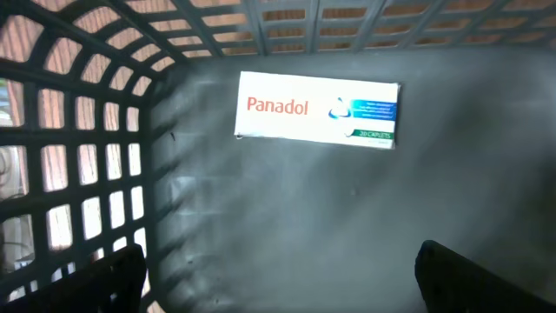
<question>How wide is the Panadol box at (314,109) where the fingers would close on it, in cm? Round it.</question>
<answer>5 cm</answer>
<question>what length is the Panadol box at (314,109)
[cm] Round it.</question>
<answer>That's around 12 cm.</answer>
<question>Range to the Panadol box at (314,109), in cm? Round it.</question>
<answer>22 cm, roughly.</answer>
